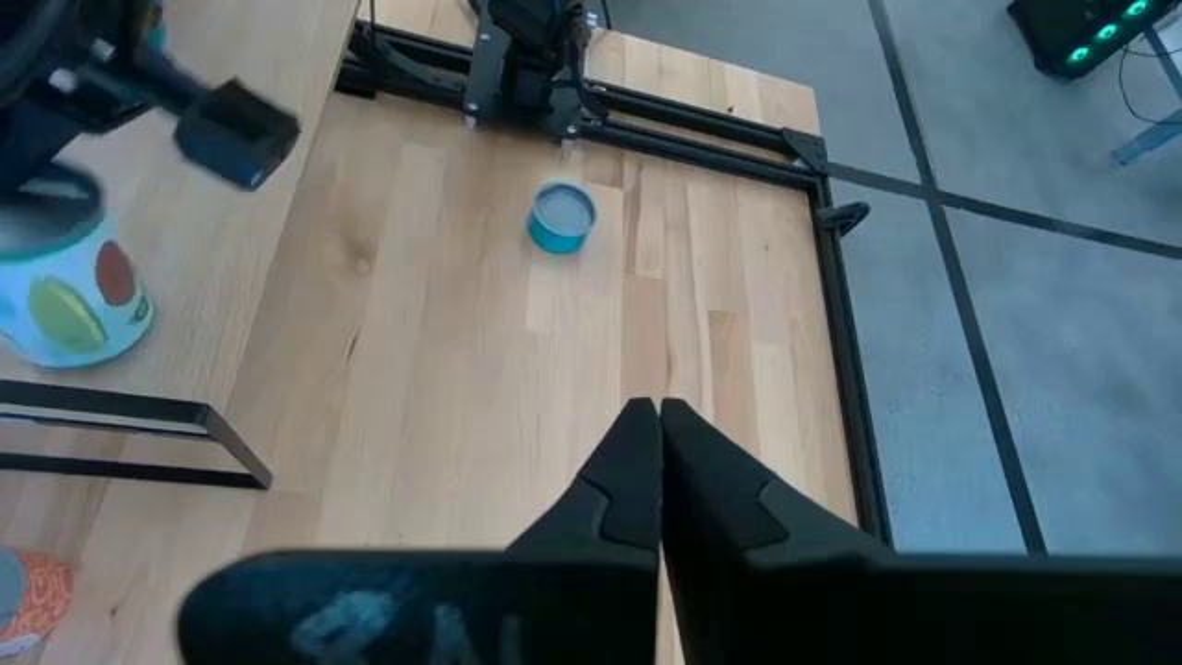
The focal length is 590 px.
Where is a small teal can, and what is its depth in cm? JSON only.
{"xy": [564, 205], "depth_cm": 59.1}
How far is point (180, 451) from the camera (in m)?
0.433
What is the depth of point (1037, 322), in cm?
212.6
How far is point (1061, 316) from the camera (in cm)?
217.6
